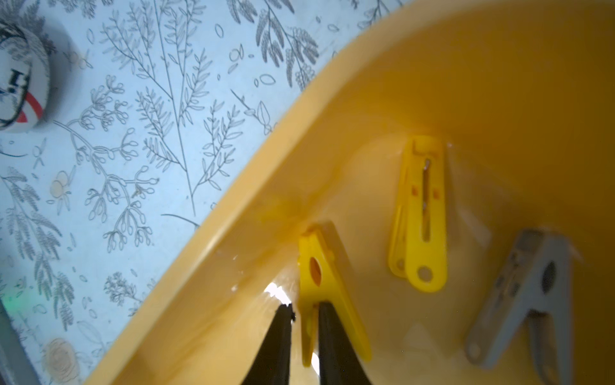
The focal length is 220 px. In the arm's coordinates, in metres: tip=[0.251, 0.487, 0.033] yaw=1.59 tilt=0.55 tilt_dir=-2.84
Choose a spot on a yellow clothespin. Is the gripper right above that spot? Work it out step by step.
Yellow clothespin: at (417, 246)
Going straight down, the gripper lands at: (305, 315)
Error right in the picture ≈ 0.042 m
Error up in the picture ≈ 0.032 m
Picture right, in the arm's axes = (cos(yaw), sin(yaw)) = (cos(1.59), sin(1.59)) = (-0.019, 1.000)
Picture up, in the arm's axes = (-sin(yaw), cos(yaw)) = (-1.000, -0.019)
Move = error right × picture right + error up × picture up = 0.042 × (-0.019, 1.000) + 0.032 × (-1.000, -0.019) = (-0.033, 0.041) m
Target = tip + move = (0.251, 0.487) + (-0.033, 0.041) = (0.218, 0.528) m
Distance to move = √((-0.033)² + 0.041²) = 0.053 m
Lined up (within 0.02 m)? 0.053 ≥ 0.02, so no
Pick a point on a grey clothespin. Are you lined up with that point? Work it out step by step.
Grey clothespin: at (530, 293)
Going straight down, the gripper lands at: (305, 315)
Error right in the picture ≈ 0.084 m
Error up in the picture ≈ 0.015 m
Picture right, in the arm's axes = (cos(yaw), sin(yaw)) = (cos(1.59), sin(1.59)) = (-0.019, 1.000)
Picture up, in the arm's axes = (-sin(yaw), cos(yaw)) = (-1.000, -0.019)
Move = error right × picture right + error up × picture up = 0.084 × (-0.019, 1.000) + 0.015 × (-1.000, -0.019) = (-0.017, 0.084) m
Target = tip + move = (0.251, 0.487) + (-0.017, 0.084) = (0.234, 0.571) m
Distance to move = √((-0.017)² + 0.084²) = 0.086 m
Lined up (within 0.02 m)? 0.086 ≥ 0.02, so no
